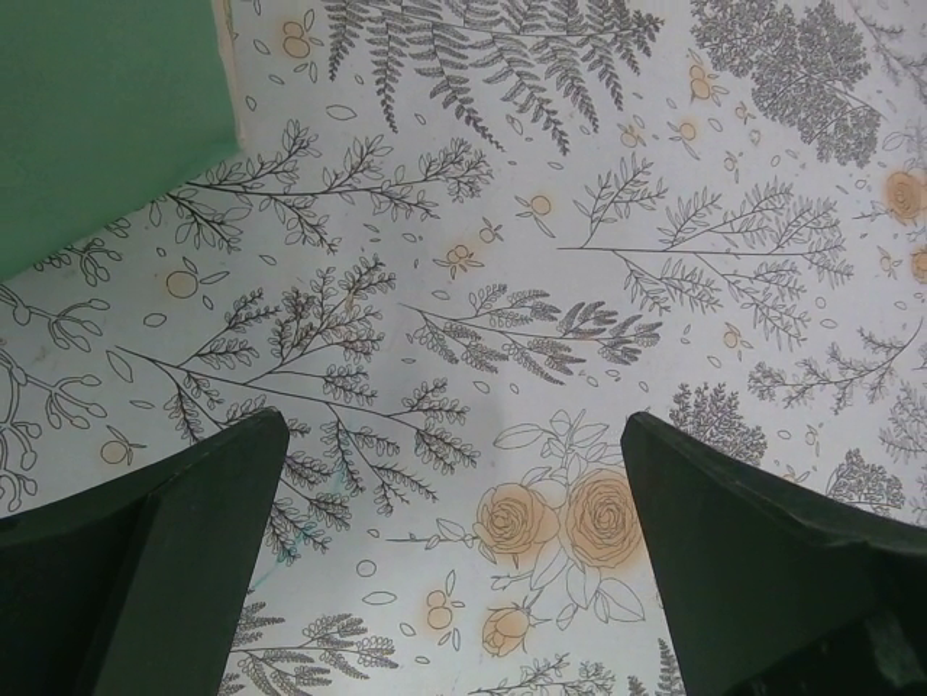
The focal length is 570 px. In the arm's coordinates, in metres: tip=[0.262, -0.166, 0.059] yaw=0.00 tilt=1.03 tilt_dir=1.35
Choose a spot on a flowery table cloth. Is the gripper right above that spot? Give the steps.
Flowery table cloth: pixel (510, 225)
Going straight down, the gripper lands at: (402, 424)
Offset right in the picture: about 0.041 m
Offset up in the picture: about 0.077 m
Picture right, in the arm's axes = (cos(yaw), sin(yaw)) = (cos(0.00), sin(0.00)) = (1.000, 0.000)
Picture up, in the arm's axes = (-sin(yaw), cos(yaw)) = (0.000, 1.000)
Move = offset right * picture right + offset up * picture up = 0.041 * (1.000, 0.000) + 0.077 * (0.000, 1.000) = (0.041, 0.077) m
Goal = tip + move = (0.262, -0.166) + (0.041, 0.077) = (0.303, -0.089) m
Length of the move = sqrt(0.041^2 + 0.077^2) = 0.087 m
Lined up (within 0.02 m)? 0.087 >= 0.02, so no
